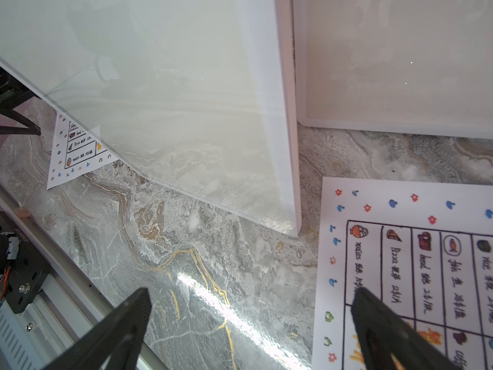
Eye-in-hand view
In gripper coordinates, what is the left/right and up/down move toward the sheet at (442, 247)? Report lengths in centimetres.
Right by 16.5 cm, down by 3.9 cm
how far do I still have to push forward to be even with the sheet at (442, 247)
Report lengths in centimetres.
7.5 cm
